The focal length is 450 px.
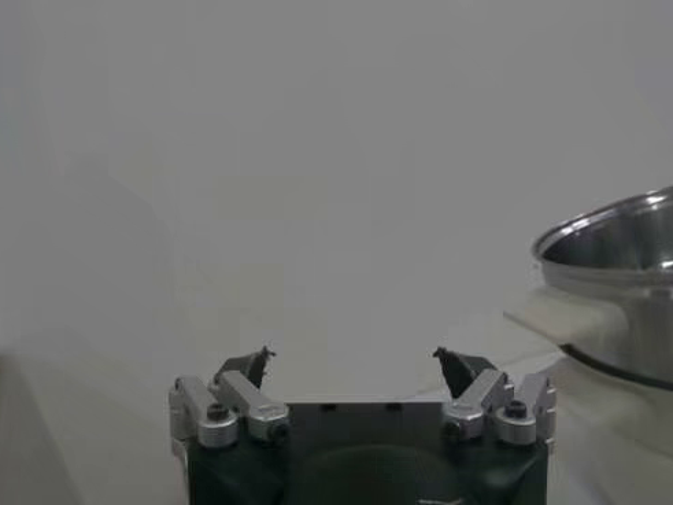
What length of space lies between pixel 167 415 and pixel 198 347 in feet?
0.372

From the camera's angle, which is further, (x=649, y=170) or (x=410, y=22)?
(x=649, y=170)

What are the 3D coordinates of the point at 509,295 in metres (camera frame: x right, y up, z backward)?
(0.256, -0.064, -0.670)

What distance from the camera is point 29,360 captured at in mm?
626

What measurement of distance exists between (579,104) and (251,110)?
1.502 ft

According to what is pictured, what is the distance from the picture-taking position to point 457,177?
0.639m

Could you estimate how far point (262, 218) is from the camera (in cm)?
62.4

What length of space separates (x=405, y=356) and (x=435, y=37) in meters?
0.448

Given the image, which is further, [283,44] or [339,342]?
[339,342]

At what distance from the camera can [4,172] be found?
587mm

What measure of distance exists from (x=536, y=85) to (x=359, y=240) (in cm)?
32.7

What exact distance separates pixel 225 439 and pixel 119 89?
56.6 centimetres

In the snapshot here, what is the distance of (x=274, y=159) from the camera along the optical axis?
0.614 metres

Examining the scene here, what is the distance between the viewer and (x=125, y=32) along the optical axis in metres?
0.575

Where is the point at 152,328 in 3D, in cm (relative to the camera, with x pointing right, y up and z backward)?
(-26.1, -10.8, -63.4)

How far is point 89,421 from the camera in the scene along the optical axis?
0.648 meters

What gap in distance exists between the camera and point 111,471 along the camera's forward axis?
66.3 cm

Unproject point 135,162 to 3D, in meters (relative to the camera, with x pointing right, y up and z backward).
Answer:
(-0.271, 0.120, -0.599)

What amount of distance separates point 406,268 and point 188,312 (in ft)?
1.039

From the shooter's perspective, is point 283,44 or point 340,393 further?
point 340,393

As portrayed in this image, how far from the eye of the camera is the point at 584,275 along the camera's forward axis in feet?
0.972
